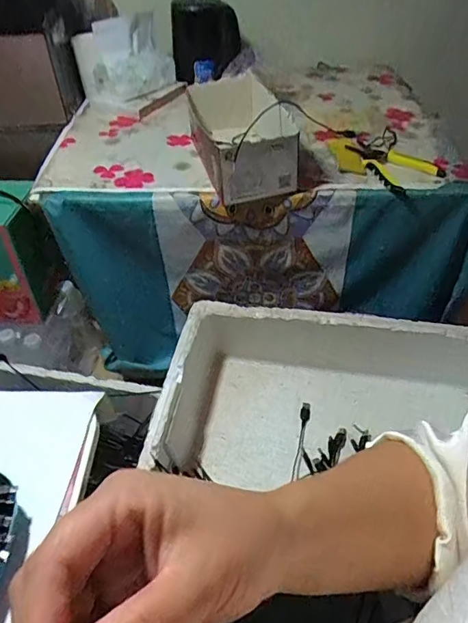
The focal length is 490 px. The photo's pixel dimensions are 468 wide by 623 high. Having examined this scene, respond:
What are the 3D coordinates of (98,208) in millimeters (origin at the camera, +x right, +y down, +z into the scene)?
(-212, -162, 770)

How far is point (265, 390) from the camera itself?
90.2cm

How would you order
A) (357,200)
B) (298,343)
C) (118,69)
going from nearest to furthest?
(357,200) < (298,343) < (118,69)

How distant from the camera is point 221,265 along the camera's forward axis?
86.4 cm

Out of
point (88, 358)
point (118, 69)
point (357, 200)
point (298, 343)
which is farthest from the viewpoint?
point (88, 358)

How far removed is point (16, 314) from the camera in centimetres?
97.5

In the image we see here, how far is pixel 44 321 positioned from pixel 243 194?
52.3 centimetres

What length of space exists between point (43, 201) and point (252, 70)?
45.7 cm

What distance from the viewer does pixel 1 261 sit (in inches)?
35.43

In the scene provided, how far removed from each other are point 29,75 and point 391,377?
885 millimetres

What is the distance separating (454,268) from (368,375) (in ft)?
0.836

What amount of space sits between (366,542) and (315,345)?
582 mm

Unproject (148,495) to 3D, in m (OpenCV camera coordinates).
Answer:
(-0.035, 0.077, 0.205)

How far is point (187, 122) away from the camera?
3.201 feet

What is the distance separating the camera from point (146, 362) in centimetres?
98.0

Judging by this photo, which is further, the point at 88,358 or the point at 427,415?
the point at 88,358

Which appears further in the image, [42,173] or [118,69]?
[118,69]

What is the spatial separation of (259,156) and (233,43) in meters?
0.394

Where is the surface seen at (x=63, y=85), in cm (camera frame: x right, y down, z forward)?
(-32.8, -43.7, 95.0)

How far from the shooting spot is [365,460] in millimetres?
342

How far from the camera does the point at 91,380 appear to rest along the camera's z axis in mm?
889

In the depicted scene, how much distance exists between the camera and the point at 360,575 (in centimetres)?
28.8

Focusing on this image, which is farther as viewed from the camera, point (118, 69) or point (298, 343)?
point (118, 69)
